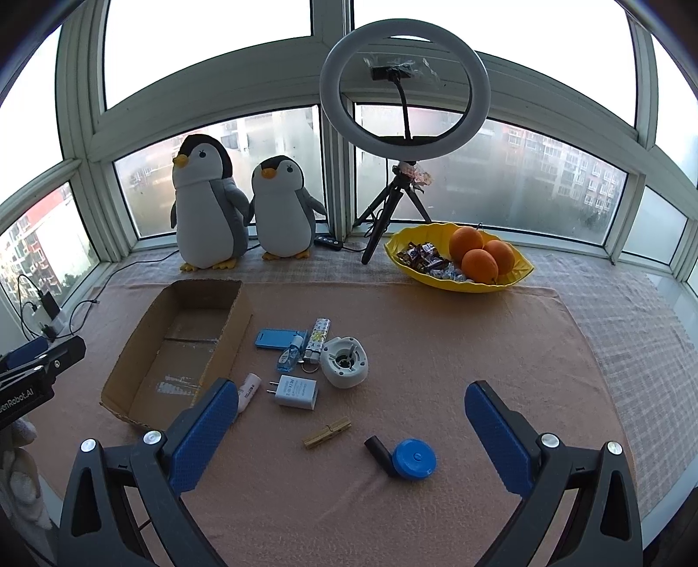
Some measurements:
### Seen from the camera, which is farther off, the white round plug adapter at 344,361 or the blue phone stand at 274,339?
the blue phone stand

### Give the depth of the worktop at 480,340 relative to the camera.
about 15.1 inches

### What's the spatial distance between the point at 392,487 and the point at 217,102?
about 27.2 inches

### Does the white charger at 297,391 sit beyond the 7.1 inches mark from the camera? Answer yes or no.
yes

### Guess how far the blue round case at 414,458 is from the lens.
about 9.6 inches

